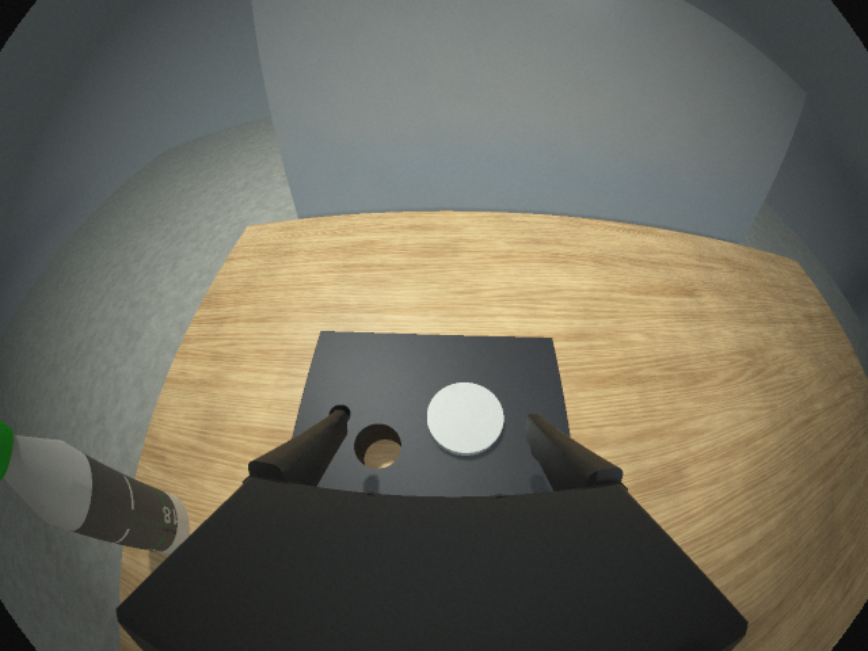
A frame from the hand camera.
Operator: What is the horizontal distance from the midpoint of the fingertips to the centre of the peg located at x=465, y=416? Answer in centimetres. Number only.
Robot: 2.7
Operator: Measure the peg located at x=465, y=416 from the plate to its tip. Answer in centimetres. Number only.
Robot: 0.6
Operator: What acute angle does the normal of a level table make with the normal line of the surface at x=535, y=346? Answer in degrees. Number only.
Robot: 0
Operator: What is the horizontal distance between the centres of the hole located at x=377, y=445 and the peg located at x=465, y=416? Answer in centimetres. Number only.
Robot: 5.7
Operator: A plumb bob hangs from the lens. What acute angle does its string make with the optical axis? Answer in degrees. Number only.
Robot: 39
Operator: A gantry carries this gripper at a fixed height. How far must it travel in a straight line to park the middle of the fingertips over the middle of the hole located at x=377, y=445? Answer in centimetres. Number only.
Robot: 3.6
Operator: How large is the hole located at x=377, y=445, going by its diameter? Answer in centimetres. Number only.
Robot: 3.0
